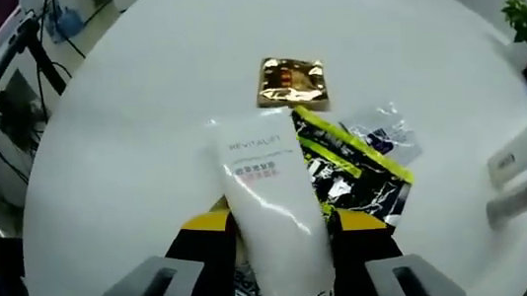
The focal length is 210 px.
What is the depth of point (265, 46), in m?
0.228
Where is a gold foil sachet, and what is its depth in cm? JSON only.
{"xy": [292, 81], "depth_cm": 19.8}
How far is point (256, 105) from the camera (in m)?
0.180
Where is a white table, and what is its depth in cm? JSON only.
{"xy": [138, 126], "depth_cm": 16.0}
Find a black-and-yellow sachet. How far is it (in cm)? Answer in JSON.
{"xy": [355, 176], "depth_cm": 14.4}
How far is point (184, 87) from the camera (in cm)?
18.8
